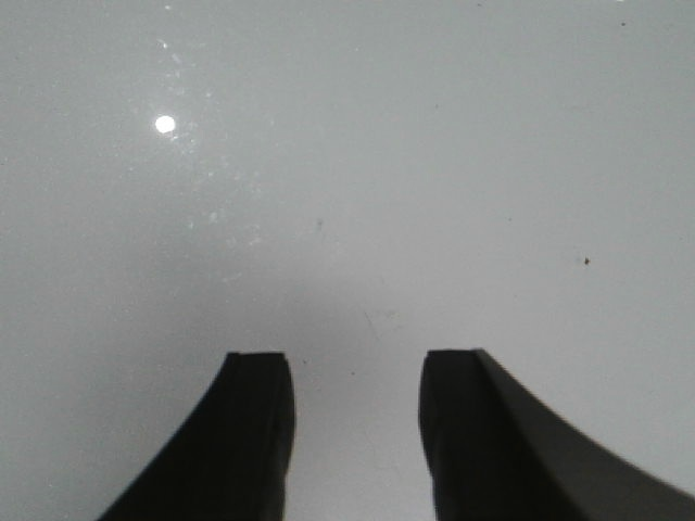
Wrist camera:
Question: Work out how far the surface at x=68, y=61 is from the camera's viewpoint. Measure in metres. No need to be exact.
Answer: 0.31 m or so.

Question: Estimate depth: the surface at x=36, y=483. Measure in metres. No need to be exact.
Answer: 0.24 m from the camera.

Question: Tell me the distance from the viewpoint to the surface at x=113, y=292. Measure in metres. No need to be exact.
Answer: Close to 0.27 m.

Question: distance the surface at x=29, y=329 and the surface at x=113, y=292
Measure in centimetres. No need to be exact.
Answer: My estimate is 4 cm.

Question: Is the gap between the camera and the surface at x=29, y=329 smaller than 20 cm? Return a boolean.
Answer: False

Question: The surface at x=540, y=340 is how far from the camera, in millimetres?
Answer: The depth is 285 mm.

